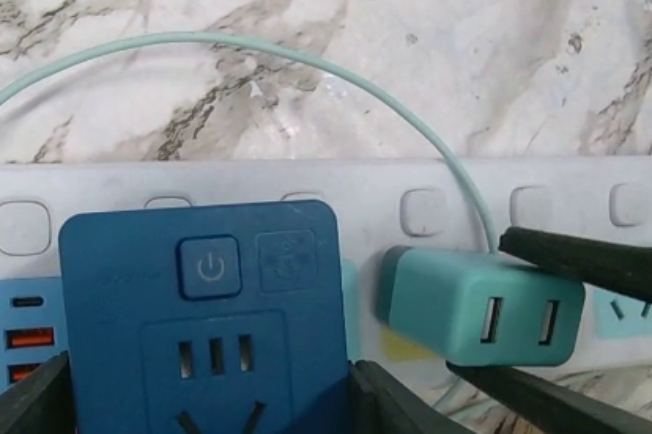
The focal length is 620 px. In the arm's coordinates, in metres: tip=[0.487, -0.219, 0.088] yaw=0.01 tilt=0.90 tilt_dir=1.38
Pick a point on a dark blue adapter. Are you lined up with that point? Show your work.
Dark blue adapter: pixel (211, 360)
Spot straight below the gripper: (218, 375)
Offset right in the picture ≈ -0.005 m
Offset up in the picture ≈ 0.005 m
Picture right, in the arm's axes = (cos(yaw), sin(yaw)) = (cos(0.01), sin(0.01)) = (1.000, 0.010)
Picture up, in the arm's axes = (-sin(yaw), cos(yaw)) = (-0.010, 1.000)
Move = offset right × picture right + offset up × picture up = -0.005 × (1.000, 0.010) + 0.005 × (-0.010, 1.000) = (-0.005, 0.005) m
Goal = tip + move = (0.487, -0.219) + (-0.005, 0.005) = (0.482, -0.214) m
Distance to move = √((-0.005)² + 0.005²) = 0.007 m
Lined up (within 0.02 m)? 0.007 < 0.02, so yes
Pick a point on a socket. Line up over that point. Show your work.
Socket: pixel (477, 180)
Spot straight below the gripper: (218, 375)
Offset right in the picture ≈ 0.099 m
Offset up in the picture ≈ 0.059 m
Picture right, in the arm's axes = (cos(yaw), sin(yaw)) = (cos(0.01), sin(0.01)) = (1.000, 0.010)
Picture up, in the arm's axes = (-sin(yaw), cos(yaw)) = (-0.010, 1.000)
Move = offset right × picture right + offset up × picture up = 0.099 × (1.000, 0.010) + 0.059 × (-0.010, 1.000) = (0.098, 0.060) m
Goal = tip + move = (0.487, -0.219) + (0.098, 0.060) = (0.585, -0.159) m
Distance to move = √(0.098² + 0.060²) = 0.115 m
Lined up to begin with (within 0.02 m)? 0.115 ≥ 0.02, so no
